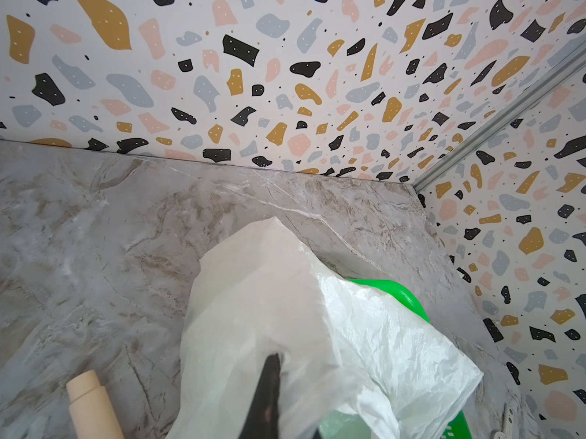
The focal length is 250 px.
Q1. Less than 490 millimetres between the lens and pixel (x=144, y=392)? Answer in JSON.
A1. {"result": true}

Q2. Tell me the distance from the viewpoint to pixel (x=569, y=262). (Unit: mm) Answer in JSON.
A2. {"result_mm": 569}

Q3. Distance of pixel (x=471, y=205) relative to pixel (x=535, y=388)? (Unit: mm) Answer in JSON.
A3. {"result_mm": 448}

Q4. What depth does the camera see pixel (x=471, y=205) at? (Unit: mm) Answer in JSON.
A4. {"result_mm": 725}

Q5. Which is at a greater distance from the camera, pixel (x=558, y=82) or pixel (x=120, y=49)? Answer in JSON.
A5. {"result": "pixel (x=558, y=82)"}

